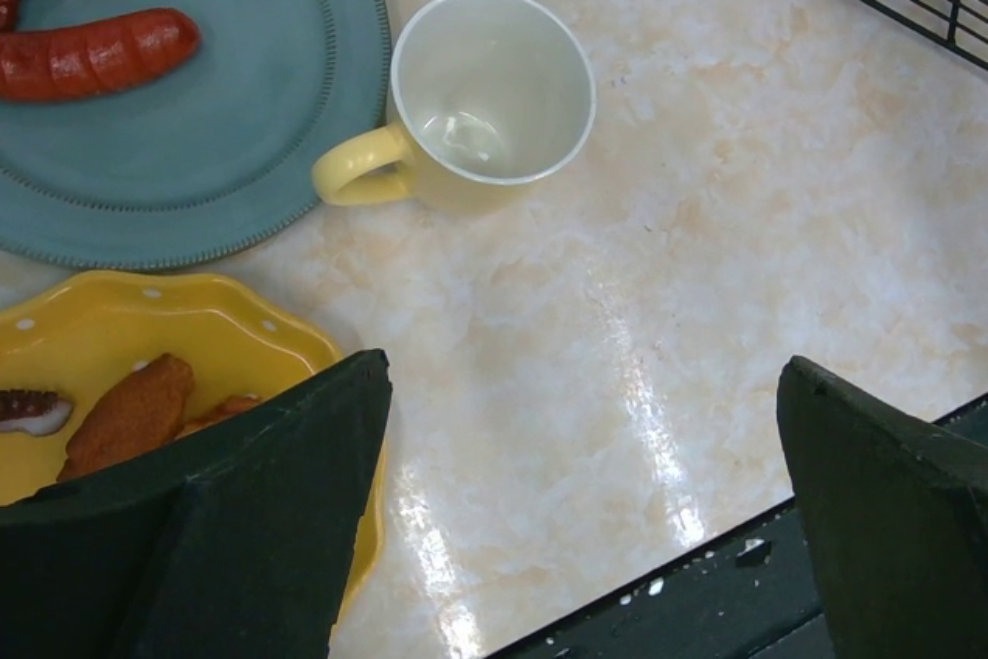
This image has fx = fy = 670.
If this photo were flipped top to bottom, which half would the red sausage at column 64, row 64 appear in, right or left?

Left.

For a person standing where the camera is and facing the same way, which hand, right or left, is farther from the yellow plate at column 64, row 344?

Right.

